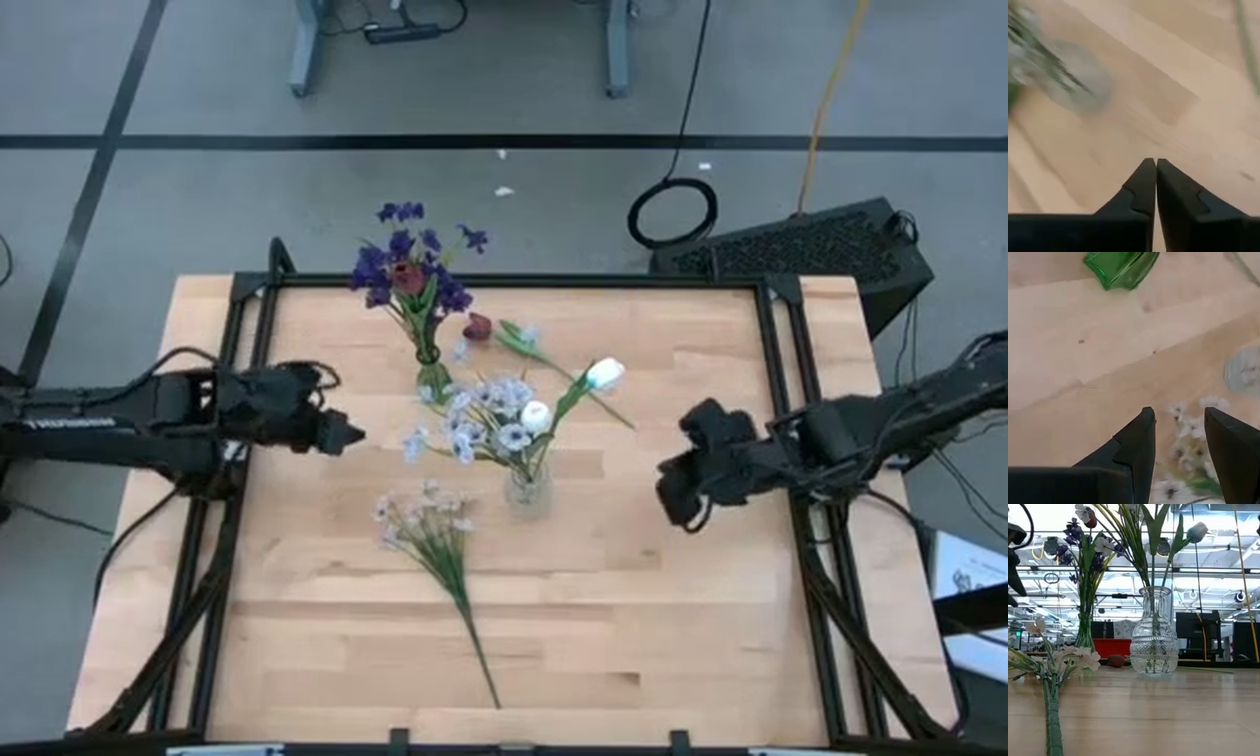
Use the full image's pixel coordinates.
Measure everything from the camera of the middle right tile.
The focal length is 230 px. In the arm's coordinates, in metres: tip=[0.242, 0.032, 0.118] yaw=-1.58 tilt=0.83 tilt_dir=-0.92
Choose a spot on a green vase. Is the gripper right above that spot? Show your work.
Green vase: at (1121, 267)
Spot straight below the gripper: (1077, 414)
Error right in the picture ≈ 0.024 m
Error up in the picture ≈ 0.138 m
Picture right, in the arm's axes = (cos(yaw), sin(yaw)) = (cos(-1.58), sin(-1.58)) = (-0.009, -1.000)
Picture up, in the arm's axes = (-sin(yaw), cos(yaw)) = (1.000, -0.009)
Move = error right × picture right + error up × picture up = 0.024 × (-0.009, -1.000) + 0.138 × (1.000, -0.009) = (0.138, -0.025) m
Goal = tip + move = (0.242, 0.032) + (0.138, -0.025) = (0.380, 0.007) m
Length of the move = √(0.138² + (-0.025)²) = 0.140 m
Lined up (within 0.02 m)? 0.140 ≥ 0.02, so no
